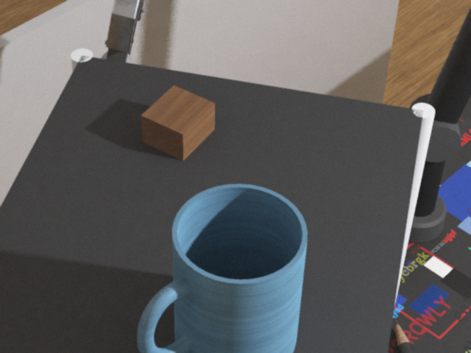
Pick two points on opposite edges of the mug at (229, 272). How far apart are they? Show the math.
Real span ≈ 7.8 cm
Opposite edges: (173, 266), (302, 280)
Apparent span = sqrt((302 - 173)^2 + (280 - 266)^2) = 130 px
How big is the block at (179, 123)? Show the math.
Real span ≈ 5.2 cm
Opposite edges: (148, 108), (207, 136)
Apparent span = sqrt((207 - 148)^2 + (136 - 108)^2) = 65 px
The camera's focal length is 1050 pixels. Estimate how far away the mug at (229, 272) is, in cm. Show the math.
Depth = focal length * real span / apparent span = 1050 * 7.8 / 130 = 63.0 cm
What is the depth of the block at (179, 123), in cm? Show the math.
Depth = focal length * real span / apparent span = 1050 * 5.2 / 65 = 84.0 cm
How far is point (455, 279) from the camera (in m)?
1.292
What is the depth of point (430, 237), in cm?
132.5
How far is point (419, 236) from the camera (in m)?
1.320
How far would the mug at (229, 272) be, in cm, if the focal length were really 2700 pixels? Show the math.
Depth = focal length * real span / apparent span = 2700 * 7.8 / 130 = 162.0 cm
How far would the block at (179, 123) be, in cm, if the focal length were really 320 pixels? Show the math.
Depth = focal length * real span / apparent span = 320 * 5.2 / 65 = 25.6 cm
